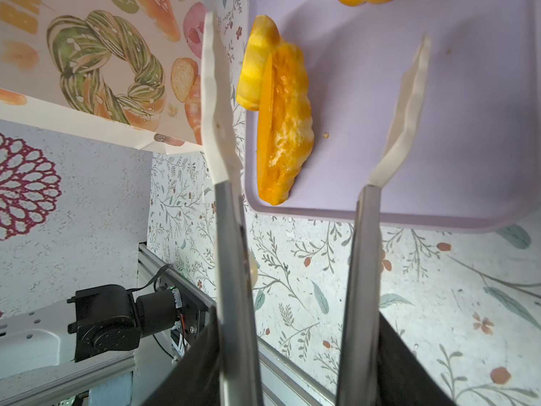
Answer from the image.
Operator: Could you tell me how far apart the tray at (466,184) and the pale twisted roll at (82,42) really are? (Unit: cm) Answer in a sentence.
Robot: The real-world distance between the tray at (466,184) and the pale twisted roll at (82,42) is approximately 35.5 cm.
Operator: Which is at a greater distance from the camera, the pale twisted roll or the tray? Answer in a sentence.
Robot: Checking the pale twisted roll against the tray, the farther from the camera turns out to be the pale twisted roll.
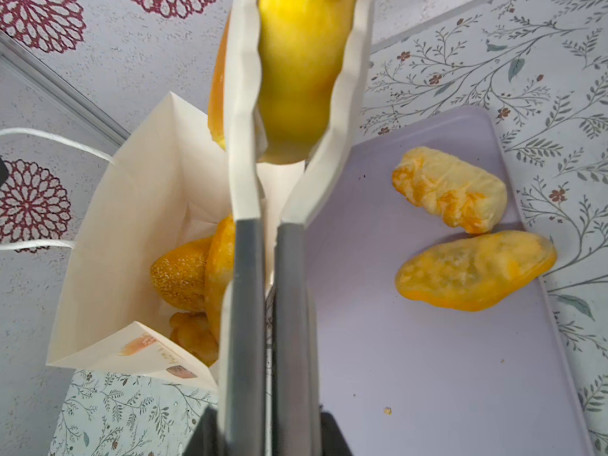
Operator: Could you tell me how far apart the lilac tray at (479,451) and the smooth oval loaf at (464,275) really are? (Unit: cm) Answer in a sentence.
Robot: The real-world distance between the lilac tray at (479,451) and the smooth oval loaf at (464,275) is approximately 13.3 cm.
